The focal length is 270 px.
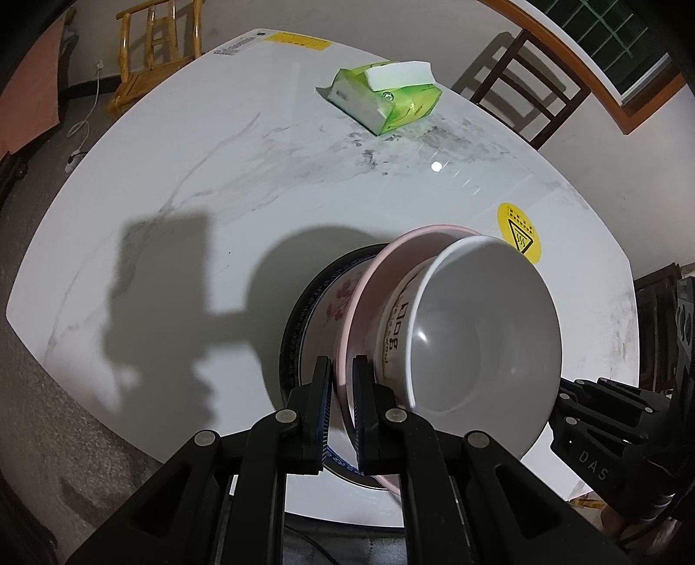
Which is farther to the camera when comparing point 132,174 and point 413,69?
point 413,69

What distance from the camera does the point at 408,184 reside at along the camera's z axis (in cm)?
27.7

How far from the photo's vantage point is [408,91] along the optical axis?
253 millimetres

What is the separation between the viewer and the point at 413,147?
30.1 cm

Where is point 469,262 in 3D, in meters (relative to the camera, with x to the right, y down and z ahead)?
(0.067, -0.018, 0.134)

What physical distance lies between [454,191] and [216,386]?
329 mm

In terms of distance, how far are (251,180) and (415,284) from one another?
0.203 m

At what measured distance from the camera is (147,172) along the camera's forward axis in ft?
0.667

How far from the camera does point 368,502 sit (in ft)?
0.580

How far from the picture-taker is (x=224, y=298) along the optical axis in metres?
0.196

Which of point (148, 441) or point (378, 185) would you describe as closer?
point (148, 441)

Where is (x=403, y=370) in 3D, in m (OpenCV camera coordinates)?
(0.021, 0.027, 0.092)

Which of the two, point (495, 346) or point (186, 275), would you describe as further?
point (186, 275)

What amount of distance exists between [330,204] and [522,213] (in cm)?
30.2

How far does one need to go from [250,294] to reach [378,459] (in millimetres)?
168

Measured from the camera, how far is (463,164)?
322 millimetres

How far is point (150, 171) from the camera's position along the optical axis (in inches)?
8.08

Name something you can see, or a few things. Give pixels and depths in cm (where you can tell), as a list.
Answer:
- green tissue pack (386, 95): 24.5 cm
- white bowl (486, 330): 15.8 cm
- pink bowl (378, 278)
- blue-patterned plate (321, 299): 17.4 cm
- white marble table (216, 173): 22.3 cm
